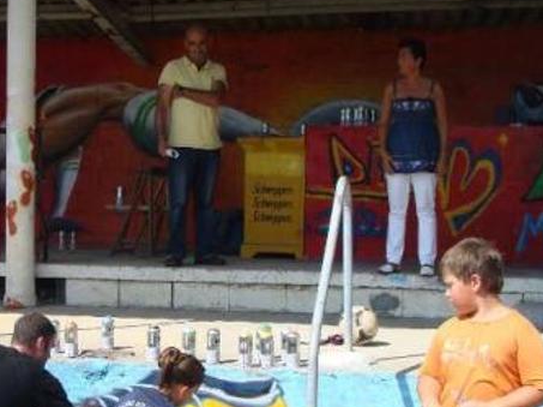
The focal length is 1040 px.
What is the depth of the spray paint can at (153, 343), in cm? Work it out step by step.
Endpoints: (154, 324), (153, 362)
Physical size: about 22.6 cm
Size in pixels = sqrt((154 - 153)^2 + (362 - 324)^2) = 38 px
Depth = focal length * physical size / size in pixels = 1040 * 22.6 / 38 = 618.5 cm
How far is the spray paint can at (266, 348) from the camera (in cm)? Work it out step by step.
Endpoints: (265, 324), (266, 368)
Physical size: about 25.4 cm
Size in pixels = sqrt((266 - 265)^2 + (368 - 324)^2) = 44 px
Depth = focal length * physical size / size in pixels = 1040 * 25.4 / 44 = 600.4 cm
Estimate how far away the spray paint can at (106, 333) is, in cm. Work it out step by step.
Endpoints: (107, 315), (106, 350)
Physical size: about 22.0 cm
Size in pixels = sqrt((107 - 106)^2 + (350 - 315)^2) = 35 px
Depth = focal length * physical size / size in pixels = 1040 * 22.0 / 35 = 653.7 cm
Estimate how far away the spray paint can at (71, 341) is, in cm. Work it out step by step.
Endpoints: (69, 320), (71, 357)
Physical size: about 22.8 cm
Size in pixels = sqrt((71 - 69)^2 + (357 - 320)^2) = 37 px
Depth = focal length * physical size / size in pixels = 1040 * 22.8 / 37 = 640.9 cm
